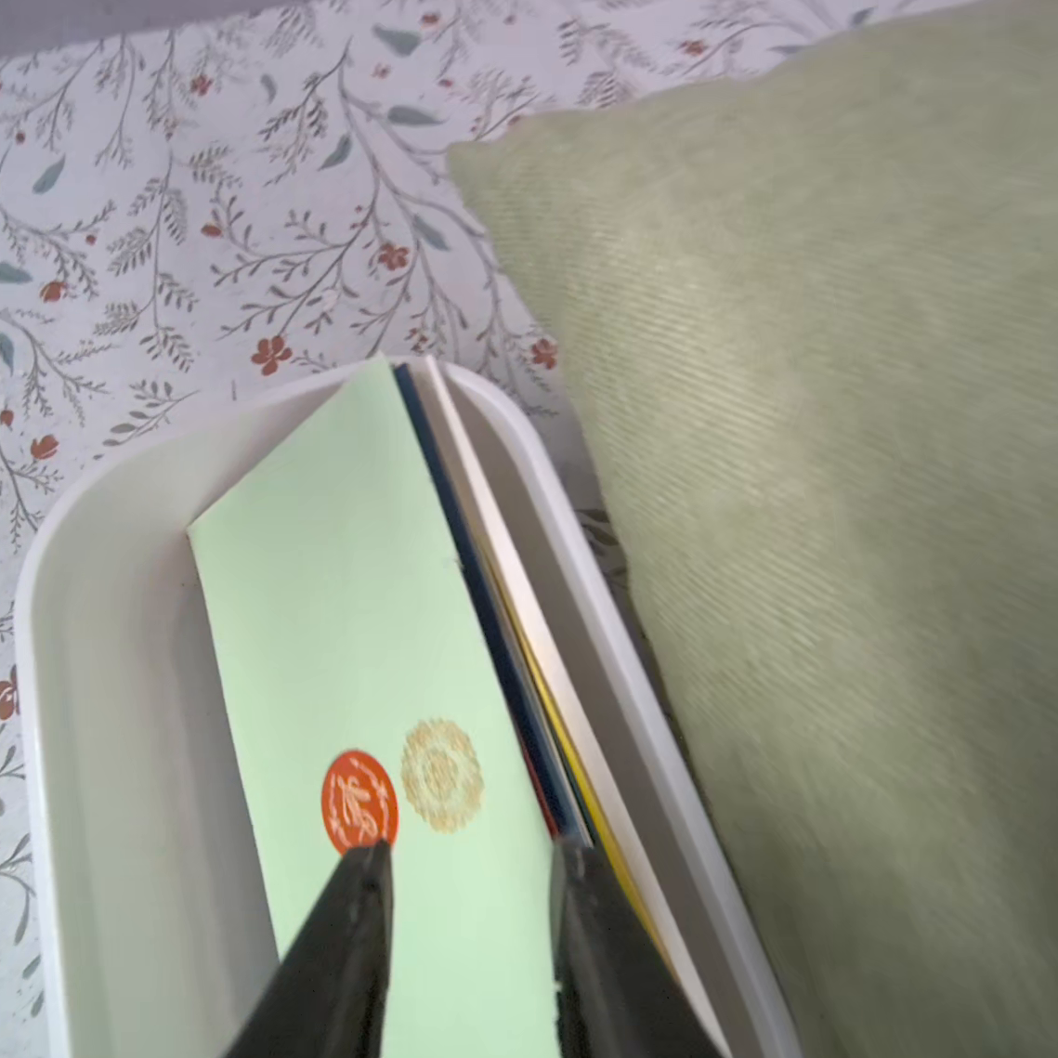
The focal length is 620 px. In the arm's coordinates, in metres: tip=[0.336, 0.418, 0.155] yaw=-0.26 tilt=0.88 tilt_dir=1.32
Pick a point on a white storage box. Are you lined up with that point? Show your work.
White storage box: pixel (38, 661)
Going straight down, the gripper lands at: (473, 866)
Gap right in the image ≈ -0.123 m
Gap up in the image ≈ 0.046 m
Image right, in the arm's axes = (cos(yaw), sin(yaw)) = (cos(-0.26), sin(-0.26)) = (0.966, -0.257)
Image up, in the arm's axes = (-sin(yaw), cos(yaw)) = (0.257, 0.966)
Move = gap right × image right + gap up × image up = -0.123 × (0.966, -0.257) + 0.046 × (0.257, 0.966) = (-0.107, 0.076) m
Goal = tip + move = (0.336, 0.418) + (-0.107, 0.076) = (0.229, 0.494) m
Length of the move = √((-0.107)² + 0.076²) = 0.131 m
Lined up (within 0.02 m)? 0.131 ≥ 0.02, so no
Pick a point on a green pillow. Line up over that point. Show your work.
Green pillow: pixel (984, 469)
Going straight down, the gripper lands at: (473, 866)
Gap right in the image ≈ 0.106 m
Gap up in the image ≈ 0.072 m
Image right, in the arm's axes = (cos(yaw), sin(yaw)) = (cos(-0.26), sin(-0.26)) = (0.966, -0.257)
Image up, in the arm's axes = (-sin(yaw), cos(yaw)) = (0.257, 0.966)
Move = gap right × image right + gap up × image up = 0.106 × (0.966, -0.257) + 0.072 × (0.257, 0.966) = (0.121, 0.042) m
Goal = tip + move = (0.336, 0.418) + (0.121, 0.042) = (0.457, 0.460) m
Length of the move = √(0.121² + 0.042²) = 0.128 m
Already lined up (within 0.02 m)? 0.128 ≥ 0.02, so no
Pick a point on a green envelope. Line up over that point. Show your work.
Green envelope: pixel (357, 613)
Going straight down, the gripper lands at: (473, 866)
Gap right in the image ≈ -0.035 m
Gap up in the image ≈ 0.061 m
Image right, in the arm's axes = (cos(yaw), sin(yaw)) = (cos(-0.26), sin(-0.26)) = (0.966, -0.257)
Image up, in the arm's axes = (-sin(yaw), cos(yaw)) = (0.257, 0.966)
Move = gap right × image right + gap up × image up = -0.035 × (0.966, -0.257) + 0.061 × (0.257, 0.966) = (-0.018, 0.068) m
Goal = tip + move = (0.336, 0.418) + (-0.018, 0.068) = (0.318, 0.486) m
Length of the move = √((-0.018)² + 0.068²) = 0.070 m
Already lined up (within 0.02 m)? 0.070 ≥ 0.02, so no
